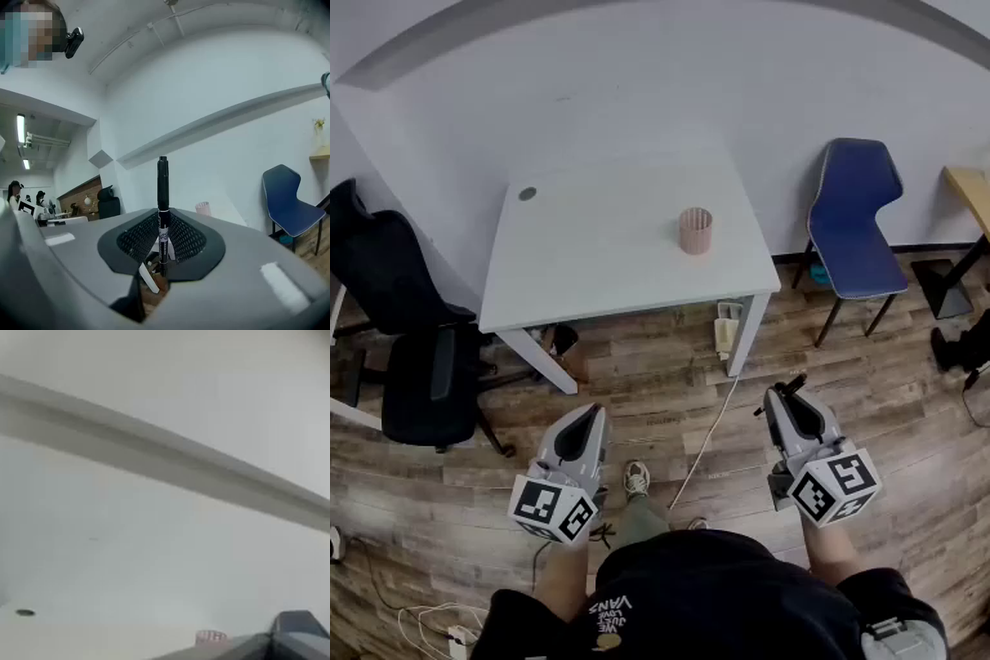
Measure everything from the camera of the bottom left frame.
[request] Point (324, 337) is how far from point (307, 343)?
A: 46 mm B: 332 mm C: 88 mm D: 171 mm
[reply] B
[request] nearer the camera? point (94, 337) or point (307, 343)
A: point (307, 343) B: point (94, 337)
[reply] B
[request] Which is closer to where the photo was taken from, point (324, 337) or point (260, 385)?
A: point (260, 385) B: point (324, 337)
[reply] A
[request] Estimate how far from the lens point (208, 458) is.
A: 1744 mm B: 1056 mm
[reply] B
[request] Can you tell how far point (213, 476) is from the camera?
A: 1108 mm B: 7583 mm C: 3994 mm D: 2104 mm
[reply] A
